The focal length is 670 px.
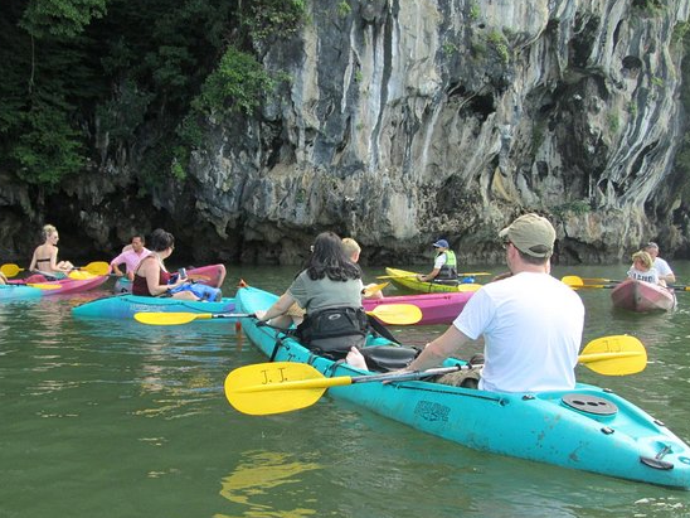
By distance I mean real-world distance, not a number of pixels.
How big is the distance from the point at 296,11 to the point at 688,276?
1485 centimetres

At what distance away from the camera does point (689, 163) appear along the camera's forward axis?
32.1 m

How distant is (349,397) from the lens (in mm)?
5552

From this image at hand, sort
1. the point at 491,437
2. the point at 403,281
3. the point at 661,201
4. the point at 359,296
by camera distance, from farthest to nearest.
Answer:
the point at 661,201 → the point at 403,281 → the point at 359,296 → the point at 491,437

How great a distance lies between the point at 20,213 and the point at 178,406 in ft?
64.6

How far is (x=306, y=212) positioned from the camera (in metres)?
21.2

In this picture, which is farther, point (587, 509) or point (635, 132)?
point (635, 132)

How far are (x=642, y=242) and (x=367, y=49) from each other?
19.0m

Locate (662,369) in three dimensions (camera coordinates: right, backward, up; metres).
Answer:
(3.33, -7.15, -1.16)

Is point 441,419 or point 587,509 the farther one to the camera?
point 441,419

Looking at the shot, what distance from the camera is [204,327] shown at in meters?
9.35

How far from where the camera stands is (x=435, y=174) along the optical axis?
24198 mm

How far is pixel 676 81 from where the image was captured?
31335 millimetres

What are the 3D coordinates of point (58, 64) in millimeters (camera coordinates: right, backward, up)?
(-8899, -20610, 6024)

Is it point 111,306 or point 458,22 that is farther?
point 458,22

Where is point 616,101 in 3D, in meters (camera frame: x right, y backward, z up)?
(11.26, -28.41, 6.54)

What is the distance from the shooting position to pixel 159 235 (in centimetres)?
898

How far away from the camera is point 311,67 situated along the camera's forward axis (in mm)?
20303

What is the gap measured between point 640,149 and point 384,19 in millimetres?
15123

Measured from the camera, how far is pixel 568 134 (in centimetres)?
2918

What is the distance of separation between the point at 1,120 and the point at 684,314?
727 inches

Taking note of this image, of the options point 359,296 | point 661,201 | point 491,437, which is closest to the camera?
point 491,437

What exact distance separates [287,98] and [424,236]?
706cm
